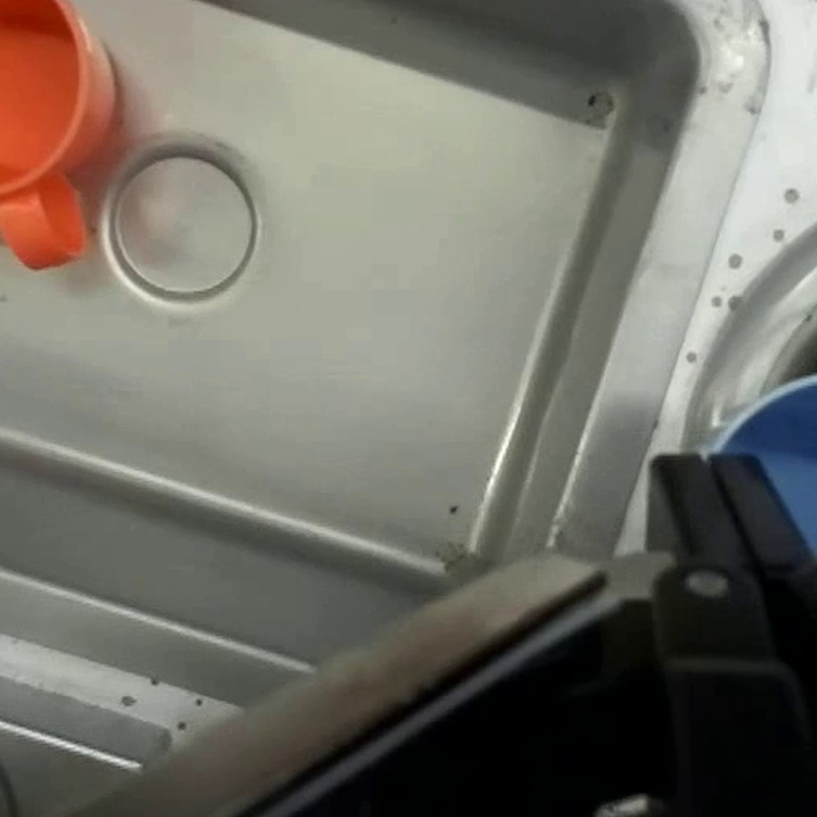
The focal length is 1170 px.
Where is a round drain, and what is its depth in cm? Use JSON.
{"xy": [175, 210], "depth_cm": 31.9}
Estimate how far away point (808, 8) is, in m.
0.245
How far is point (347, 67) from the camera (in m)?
0.314
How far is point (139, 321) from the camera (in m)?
0.323
